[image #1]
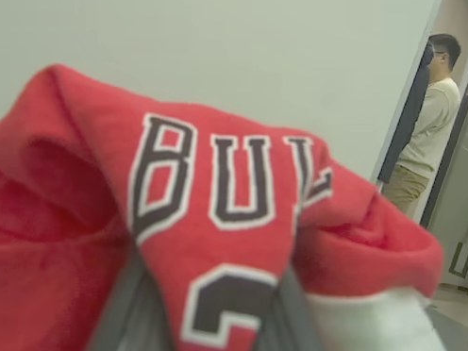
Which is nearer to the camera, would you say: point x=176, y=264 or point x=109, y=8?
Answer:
point x=176, y=264
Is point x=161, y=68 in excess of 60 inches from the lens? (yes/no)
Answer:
No
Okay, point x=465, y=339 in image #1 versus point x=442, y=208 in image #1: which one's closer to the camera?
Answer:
point x=465, y=339 in image #1
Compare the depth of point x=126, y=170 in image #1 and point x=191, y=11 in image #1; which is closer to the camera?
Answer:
point x=126, y=170 in image #1
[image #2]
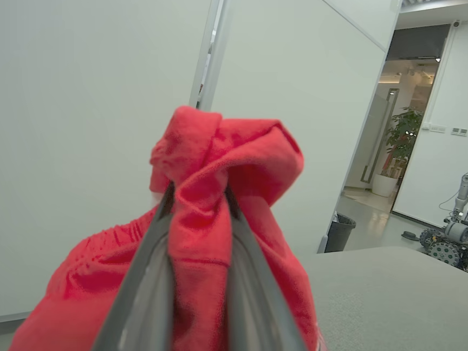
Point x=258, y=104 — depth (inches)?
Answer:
37.8
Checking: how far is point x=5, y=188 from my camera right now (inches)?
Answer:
20.7
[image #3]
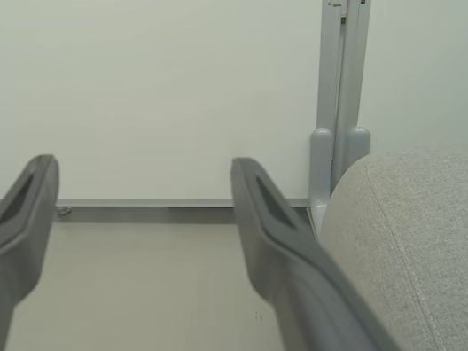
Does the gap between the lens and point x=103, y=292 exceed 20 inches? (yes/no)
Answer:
Yes
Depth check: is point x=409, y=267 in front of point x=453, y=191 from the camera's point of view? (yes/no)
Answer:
Yes
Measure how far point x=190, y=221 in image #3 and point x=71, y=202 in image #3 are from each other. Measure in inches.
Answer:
10.9
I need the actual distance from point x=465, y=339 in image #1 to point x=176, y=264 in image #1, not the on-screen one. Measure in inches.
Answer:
144.1
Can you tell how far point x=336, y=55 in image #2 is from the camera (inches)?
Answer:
45.9
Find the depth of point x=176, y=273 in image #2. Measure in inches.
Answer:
2.7
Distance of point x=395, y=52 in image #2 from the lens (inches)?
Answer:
162.8
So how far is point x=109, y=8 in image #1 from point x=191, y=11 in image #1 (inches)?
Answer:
5.8
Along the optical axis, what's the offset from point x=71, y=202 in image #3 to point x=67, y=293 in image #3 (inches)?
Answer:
-5.8
